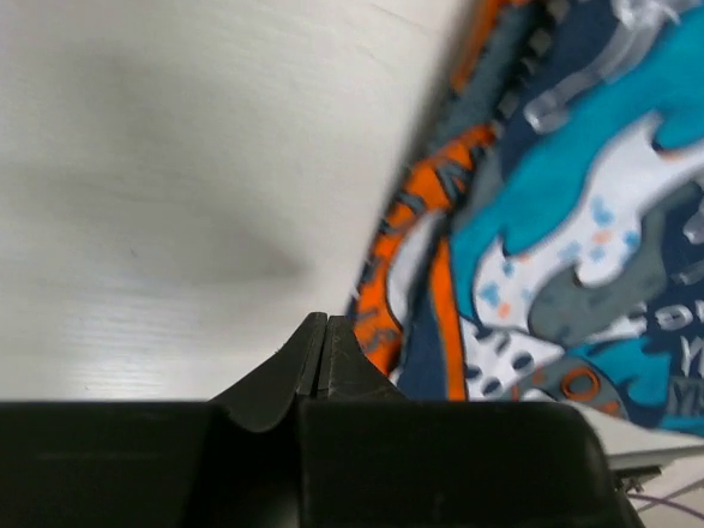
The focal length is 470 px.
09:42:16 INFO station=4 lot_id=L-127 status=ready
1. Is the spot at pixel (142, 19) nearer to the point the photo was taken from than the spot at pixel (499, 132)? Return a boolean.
True
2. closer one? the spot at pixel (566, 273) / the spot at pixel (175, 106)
The spot at pixel (175, 106).
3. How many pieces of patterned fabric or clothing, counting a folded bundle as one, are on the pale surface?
There is one.
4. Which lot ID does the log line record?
The lot ID recorded is L-127.
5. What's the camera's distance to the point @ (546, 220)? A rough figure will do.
158 millimetres.
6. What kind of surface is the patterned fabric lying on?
A pale, smooth tabletop
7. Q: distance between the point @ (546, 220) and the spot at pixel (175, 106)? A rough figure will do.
119 millimetres.
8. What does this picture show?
A black gripper is seen over a pale surface, next to a colourful fabric item printed with cartoon-like shapes in teal, orange, grey, white and navy.
